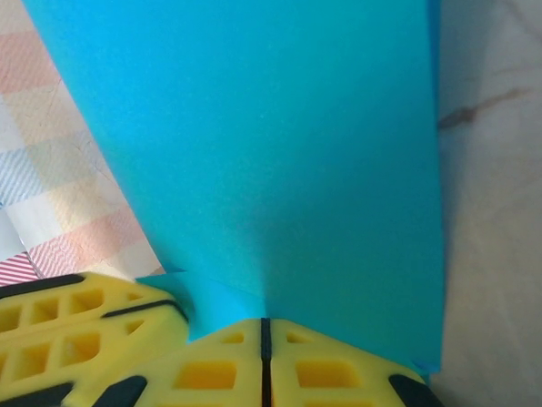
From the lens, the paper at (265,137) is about 6.6 cm away.
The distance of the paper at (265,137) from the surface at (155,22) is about 3.4 cm.
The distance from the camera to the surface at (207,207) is 9.2 cm.
